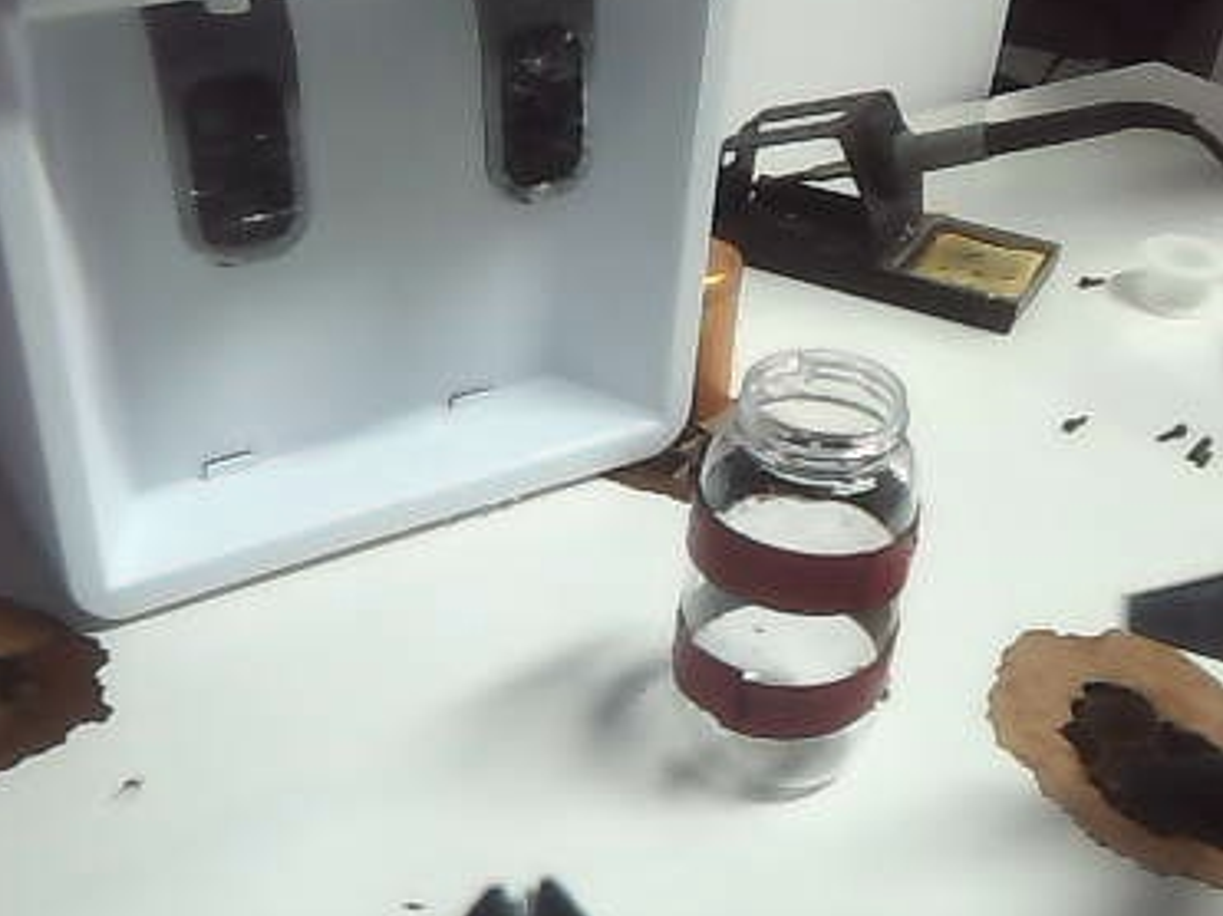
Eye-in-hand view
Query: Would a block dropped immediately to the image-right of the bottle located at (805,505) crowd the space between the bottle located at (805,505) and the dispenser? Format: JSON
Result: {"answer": "no"}
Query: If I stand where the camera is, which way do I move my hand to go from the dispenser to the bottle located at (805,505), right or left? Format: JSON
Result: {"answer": "right"}
